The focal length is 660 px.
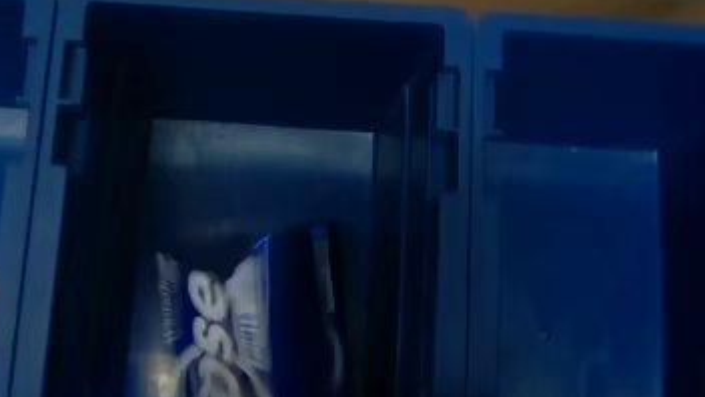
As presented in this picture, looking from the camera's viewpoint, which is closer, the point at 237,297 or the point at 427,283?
the point at 427,283

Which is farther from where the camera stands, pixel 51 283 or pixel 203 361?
pixel 203 361

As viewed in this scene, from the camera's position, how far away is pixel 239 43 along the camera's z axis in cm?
17.9

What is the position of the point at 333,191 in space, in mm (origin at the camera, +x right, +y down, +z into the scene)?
(-7, -2, 232)

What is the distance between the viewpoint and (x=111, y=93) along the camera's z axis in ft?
0.583

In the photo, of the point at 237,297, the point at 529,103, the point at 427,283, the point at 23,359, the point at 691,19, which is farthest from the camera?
the point at 691,19

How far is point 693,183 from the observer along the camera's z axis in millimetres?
230

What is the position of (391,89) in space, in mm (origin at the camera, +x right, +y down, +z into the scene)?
(11, -33, 205)

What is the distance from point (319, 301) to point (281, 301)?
0.015 meters

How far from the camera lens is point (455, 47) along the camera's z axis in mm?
168

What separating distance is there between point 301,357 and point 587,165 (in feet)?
0.428

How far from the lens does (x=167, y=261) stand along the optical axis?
207 millimetres

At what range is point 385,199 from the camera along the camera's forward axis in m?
0.213

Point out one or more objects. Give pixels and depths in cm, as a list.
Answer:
- blue pack (241, 373): 18.1 cm
- blue tray (263, 11): 16.6 cm

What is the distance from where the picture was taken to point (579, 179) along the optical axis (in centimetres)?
24.7

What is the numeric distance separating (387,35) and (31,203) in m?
0.099

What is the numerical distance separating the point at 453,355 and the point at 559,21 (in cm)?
8.9

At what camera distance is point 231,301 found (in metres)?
0.186
